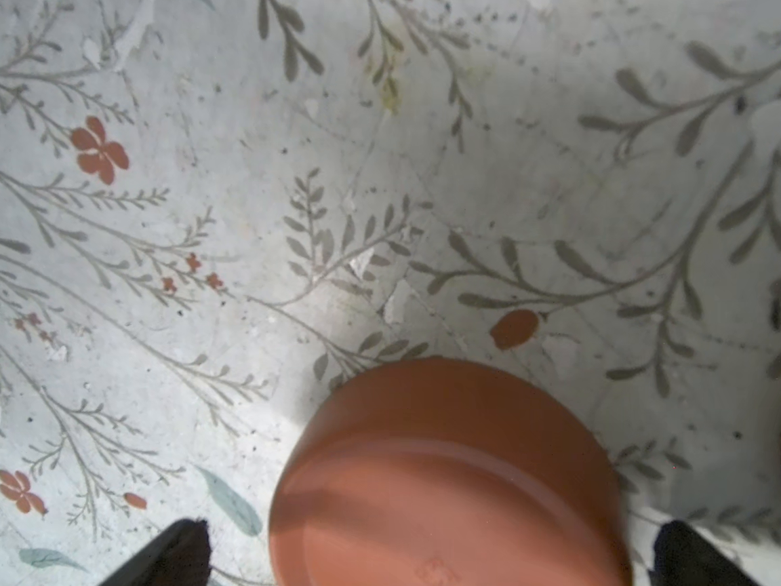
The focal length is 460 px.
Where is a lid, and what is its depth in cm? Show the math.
Pixel: (459, 569)
Opposite edges: (269, 529), (624, 529)
Apparent size = 624 − 269 = 355 px
Actual size ≈ 7.5 cm
Distance from the camera = focal length × actual size / apparent size = 460 × 7.5 / 355 = 9.7 cm
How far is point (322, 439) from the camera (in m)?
0.094
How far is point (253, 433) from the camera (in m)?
0.124
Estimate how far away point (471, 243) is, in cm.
9.4
